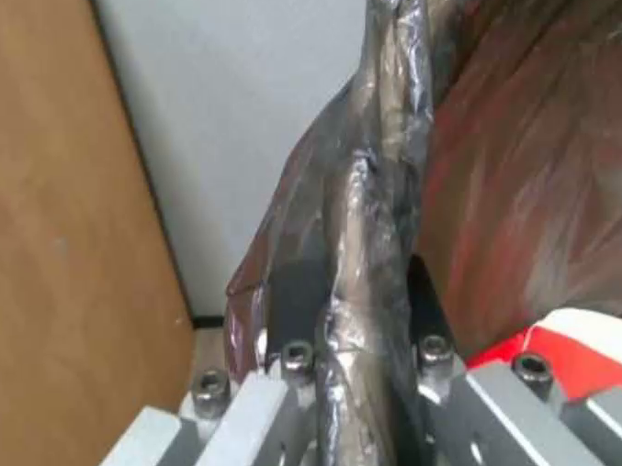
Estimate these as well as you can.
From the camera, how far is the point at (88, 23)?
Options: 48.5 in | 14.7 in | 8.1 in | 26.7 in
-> 14.7 in
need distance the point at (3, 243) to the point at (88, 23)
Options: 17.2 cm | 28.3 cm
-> 17.2 cm
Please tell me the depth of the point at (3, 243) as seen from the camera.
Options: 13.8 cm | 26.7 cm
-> 26.7 cm
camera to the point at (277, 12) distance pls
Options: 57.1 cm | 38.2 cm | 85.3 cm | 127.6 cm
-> 38.2 cm
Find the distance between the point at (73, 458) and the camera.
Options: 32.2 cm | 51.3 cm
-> 32.2 cm
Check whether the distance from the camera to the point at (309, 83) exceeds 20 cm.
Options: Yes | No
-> Yes
